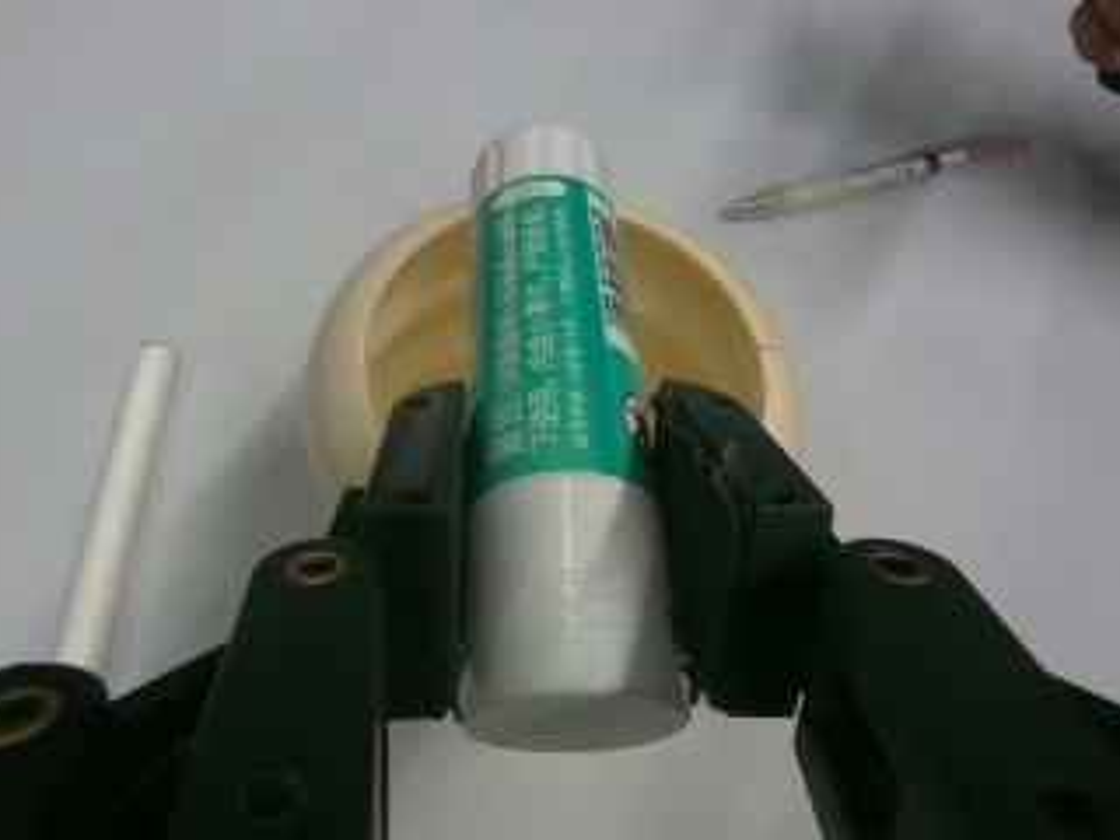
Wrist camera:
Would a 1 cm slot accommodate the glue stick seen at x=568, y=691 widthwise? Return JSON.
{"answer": false}

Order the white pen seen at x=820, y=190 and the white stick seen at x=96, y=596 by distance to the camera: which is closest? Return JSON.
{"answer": "white stick"}

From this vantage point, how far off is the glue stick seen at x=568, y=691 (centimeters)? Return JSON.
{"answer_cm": 8.0}

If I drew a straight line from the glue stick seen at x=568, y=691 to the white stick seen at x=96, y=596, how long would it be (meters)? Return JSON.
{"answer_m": 0.178}

